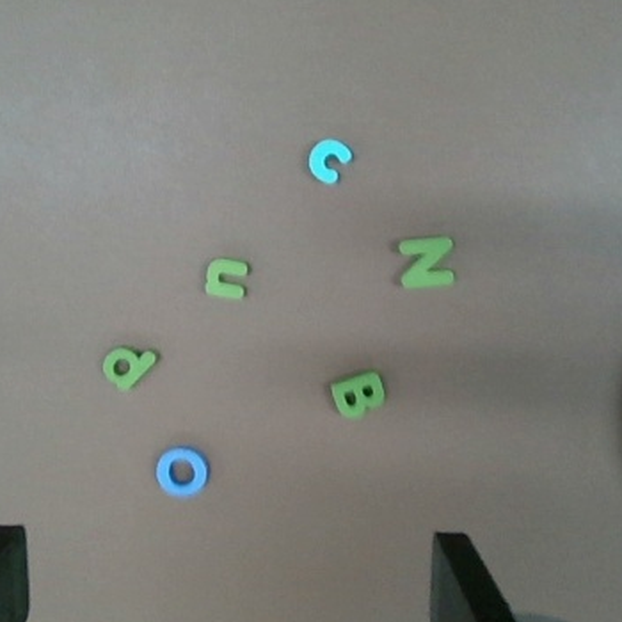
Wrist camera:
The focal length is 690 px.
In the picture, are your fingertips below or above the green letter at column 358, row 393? below
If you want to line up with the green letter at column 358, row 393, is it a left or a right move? right
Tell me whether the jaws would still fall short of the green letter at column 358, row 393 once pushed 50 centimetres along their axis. no
